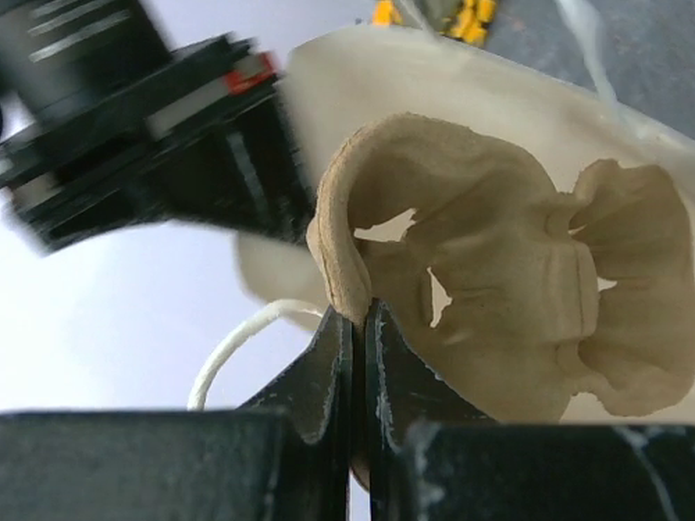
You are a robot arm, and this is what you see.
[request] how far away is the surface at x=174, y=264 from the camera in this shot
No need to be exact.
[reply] 76 cm.
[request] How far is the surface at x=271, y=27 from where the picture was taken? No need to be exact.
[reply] It's roughly 88 cm from the lens.
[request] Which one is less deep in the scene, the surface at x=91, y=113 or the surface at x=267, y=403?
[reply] The surface at x=267, y=403.
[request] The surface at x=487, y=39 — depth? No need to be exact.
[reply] 63 cm from the camera.
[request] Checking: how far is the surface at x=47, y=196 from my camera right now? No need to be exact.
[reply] 17 cm.
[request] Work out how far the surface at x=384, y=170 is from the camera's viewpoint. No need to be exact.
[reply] I'd say 15 cm.
